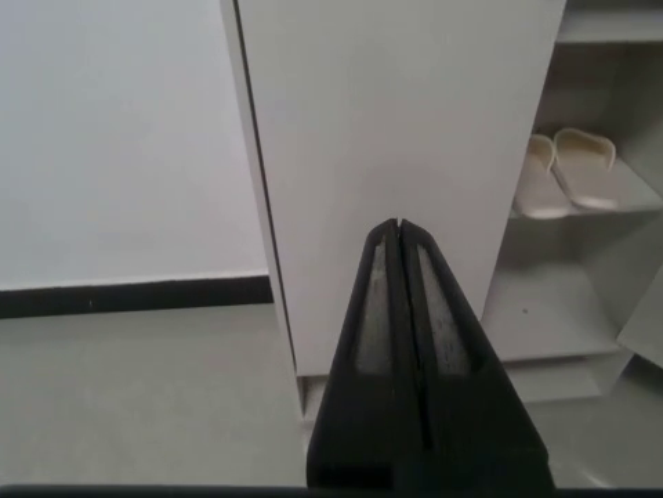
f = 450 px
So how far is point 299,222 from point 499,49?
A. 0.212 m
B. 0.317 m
A

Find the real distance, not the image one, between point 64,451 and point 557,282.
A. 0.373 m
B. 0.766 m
B

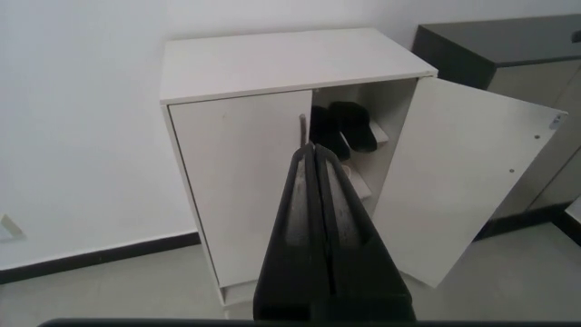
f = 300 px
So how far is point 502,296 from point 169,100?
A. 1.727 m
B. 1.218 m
B

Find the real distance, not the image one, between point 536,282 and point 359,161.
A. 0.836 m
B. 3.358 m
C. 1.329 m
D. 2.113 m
A

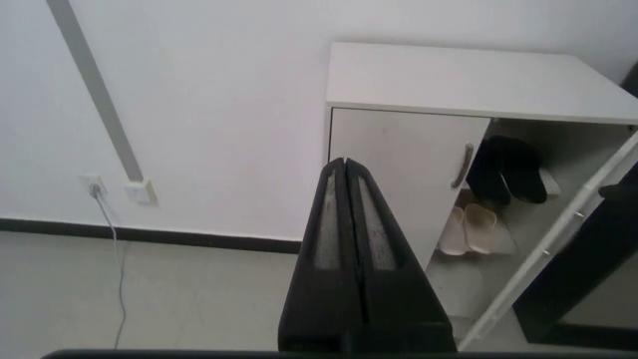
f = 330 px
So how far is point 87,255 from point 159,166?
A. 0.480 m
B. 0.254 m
A

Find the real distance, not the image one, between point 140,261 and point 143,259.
0.010 m

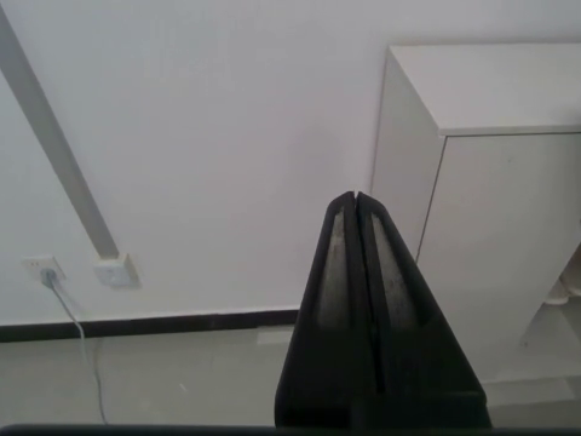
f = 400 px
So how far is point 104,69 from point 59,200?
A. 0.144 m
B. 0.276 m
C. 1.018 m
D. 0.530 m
B

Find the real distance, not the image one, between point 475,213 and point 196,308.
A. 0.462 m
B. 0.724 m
B

